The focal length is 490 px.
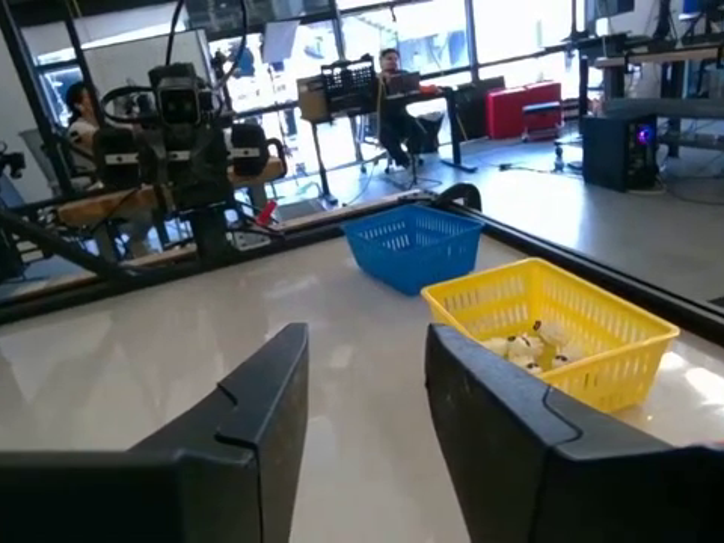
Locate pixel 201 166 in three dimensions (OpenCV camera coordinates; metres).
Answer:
(-0.185, -0.120, 0.553)

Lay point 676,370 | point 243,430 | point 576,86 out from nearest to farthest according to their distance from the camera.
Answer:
1. point 243,430
2. point 676,370
3. point 576,86

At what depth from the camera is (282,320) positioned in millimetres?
522

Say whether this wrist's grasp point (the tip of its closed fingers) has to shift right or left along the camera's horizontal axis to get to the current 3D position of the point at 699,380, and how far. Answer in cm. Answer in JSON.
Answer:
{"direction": "right", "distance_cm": 22.0}

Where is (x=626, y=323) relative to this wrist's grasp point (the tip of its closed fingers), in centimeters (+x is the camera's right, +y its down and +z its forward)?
(17.6, 1.7, 23.5)

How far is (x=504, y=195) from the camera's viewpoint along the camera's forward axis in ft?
10.890

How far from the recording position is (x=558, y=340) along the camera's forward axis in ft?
1.263

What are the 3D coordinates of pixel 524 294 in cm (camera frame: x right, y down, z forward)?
(14.0, 2.0, 43.5)

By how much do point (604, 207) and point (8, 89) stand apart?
11.527ft

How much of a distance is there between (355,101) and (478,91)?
105.6cm

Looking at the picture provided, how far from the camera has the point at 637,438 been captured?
0.064 metres

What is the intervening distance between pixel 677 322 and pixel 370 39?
3394 millimetres

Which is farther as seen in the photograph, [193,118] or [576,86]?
[576,86]

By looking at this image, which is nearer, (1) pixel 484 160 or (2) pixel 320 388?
(2) pixel 320 388

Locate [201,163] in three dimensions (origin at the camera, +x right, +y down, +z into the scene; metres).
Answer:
(-0.184, -0.123, 0.550)

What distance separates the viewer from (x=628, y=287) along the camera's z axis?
48.4 cm

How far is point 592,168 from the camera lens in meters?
3.059

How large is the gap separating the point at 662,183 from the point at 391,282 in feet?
10.028

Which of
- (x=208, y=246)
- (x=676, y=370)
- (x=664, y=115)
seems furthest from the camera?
(x=664, y=115)

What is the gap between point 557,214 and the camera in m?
2.814

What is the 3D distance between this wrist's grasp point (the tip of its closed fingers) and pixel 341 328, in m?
0.375

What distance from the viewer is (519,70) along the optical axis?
12.039 ft

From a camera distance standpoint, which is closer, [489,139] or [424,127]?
[424,127]

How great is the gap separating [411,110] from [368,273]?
3.207 meters

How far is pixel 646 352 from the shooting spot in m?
0.302

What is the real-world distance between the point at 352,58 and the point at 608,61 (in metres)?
1.486

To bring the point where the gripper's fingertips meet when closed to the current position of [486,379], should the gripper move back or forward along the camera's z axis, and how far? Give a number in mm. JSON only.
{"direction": "back", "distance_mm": 29}
